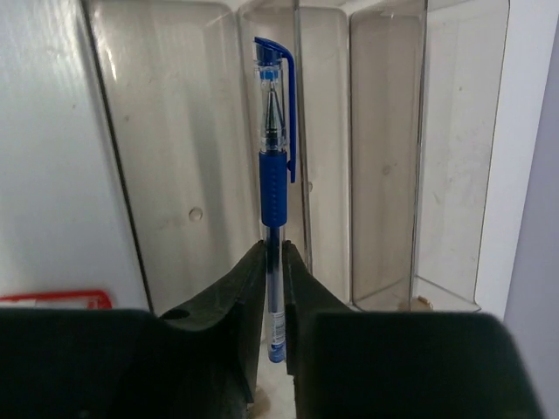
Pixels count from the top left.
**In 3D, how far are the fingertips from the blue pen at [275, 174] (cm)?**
3.8 cm

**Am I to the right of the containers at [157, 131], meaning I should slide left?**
yes

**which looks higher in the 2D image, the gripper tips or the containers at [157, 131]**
the containers at [157, 131]

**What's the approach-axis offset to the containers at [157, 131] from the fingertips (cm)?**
6.4 cm

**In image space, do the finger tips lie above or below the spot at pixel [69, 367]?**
above

